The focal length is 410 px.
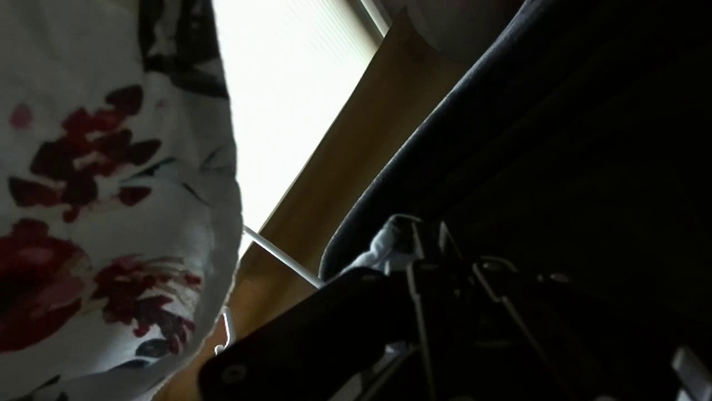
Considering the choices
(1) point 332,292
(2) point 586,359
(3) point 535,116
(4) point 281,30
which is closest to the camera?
(2) point 586,359

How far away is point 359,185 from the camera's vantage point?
1.279 metres

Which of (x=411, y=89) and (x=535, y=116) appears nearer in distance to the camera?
(x=535, y=116)

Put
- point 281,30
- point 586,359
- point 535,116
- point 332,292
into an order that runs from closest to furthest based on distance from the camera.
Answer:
1. point 586,359
2. point 332,292
3. point 535,116
4. point 281,30

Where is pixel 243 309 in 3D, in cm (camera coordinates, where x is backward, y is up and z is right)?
(-125.8, -33.1, -35.5)

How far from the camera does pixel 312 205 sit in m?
1.282

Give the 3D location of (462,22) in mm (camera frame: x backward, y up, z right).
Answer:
(-1301, 571, 329)

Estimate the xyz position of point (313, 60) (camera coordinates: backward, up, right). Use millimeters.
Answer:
(-1187, 409, -133)

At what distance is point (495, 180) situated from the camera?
378 mm

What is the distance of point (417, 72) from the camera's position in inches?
52.87

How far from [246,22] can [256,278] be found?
2.368ft

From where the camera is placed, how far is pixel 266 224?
1.258 m

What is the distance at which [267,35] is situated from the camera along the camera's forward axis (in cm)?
106.6

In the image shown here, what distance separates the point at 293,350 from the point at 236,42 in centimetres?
106.3

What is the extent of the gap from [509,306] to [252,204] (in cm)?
117.9

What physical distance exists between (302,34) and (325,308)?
1.145 m

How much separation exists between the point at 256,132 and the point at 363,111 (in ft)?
1.151

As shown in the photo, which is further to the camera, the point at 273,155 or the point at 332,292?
the point at 273,155

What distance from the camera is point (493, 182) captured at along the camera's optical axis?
0.378 meters

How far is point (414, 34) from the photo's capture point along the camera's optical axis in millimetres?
1290

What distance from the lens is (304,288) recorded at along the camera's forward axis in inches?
52.03

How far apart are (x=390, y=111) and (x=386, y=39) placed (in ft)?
0.712
